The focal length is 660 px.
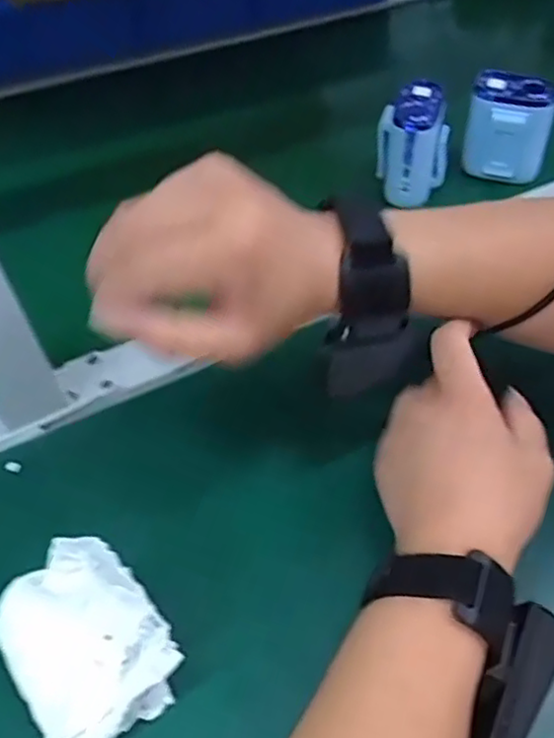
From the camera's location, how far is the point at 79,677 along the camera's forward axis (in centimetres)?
31.2

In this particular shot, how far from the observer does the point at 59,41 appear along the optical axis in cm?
72.5

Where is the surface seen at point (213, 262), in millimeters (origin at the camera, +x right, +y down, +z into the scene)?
(-25, -43, 272)

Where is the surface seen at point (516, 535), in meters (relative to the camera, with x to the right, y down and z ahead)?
(0.110, 0.076, 0.293)

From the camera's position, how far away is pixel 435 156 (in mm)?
531

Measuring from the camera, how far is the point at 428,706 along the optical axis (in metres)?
0.247

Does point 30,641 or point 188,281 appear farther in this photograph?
point 30,641

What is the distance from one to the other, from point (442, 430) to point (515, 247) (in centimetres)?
10.6

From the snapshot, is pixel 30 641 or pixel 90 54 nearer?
pixel 30 641

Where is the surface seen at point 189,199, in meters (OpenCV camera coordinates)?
(-0.035, -0.070, 0.275)

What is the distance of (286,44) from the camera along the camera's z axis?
789mm

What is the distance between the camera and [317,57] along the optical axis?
80.4 centimetres

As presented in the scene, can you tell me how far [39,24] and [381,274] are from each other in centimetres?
57.9

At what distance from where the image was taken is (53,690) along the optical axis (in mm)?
310

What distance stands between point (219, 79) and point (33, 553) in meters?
0.583

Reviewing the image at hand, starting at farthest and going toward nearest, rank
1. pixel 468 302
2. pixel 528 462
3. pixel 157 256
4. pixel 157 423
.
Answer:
1. pixel 157 423
2. pixel 468 302
3. pixel 528 462
4. pixel 157 256

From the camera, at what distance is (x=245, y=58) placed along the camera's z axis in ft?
2.552

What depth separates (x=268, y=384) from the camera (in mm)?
422

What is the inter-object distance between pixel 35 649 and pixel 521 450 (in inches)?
9.69

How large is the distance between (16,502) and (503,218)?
31.5 centimetres

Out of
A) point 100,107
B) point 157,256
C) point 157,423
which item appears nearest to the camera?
point 157,256

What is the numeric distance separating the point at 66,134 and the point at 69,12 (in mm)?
122

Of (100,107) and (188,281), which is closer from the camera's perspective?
(188,281)
